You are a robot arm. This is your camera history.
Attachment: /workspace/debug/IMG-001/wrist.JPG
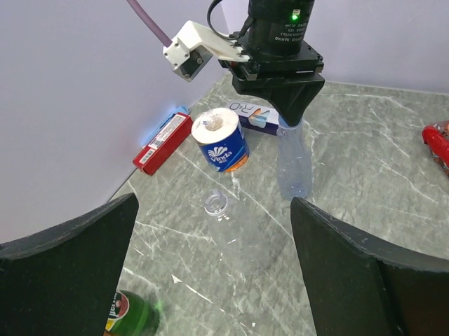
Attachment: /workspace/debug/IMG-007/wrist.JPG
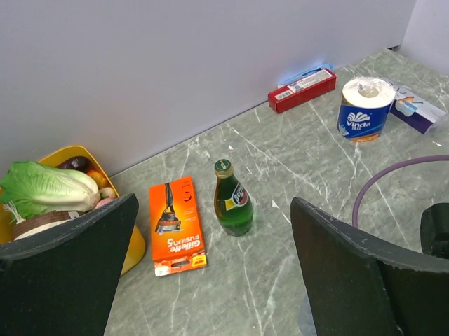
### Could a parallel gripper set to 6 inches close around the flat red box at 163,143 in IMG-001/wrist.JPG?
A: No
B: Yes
B

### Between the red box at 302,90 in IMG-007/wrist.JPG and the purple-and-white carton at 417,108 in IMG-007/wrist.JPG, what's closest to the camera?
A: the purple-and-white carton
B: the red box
A

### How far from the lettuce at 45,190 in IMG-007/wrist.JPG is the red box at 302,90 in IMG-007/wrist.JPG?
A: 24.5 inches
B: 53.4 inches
A

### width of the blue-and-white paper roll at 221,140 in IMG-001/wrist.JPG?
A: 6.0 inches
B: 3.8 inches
B

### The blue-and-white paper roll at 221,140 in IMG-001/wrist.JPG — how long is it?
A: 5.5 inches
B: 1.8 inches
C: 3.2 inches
A

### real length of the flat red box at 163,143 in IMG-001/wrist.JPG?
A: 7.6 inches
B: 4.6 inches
A

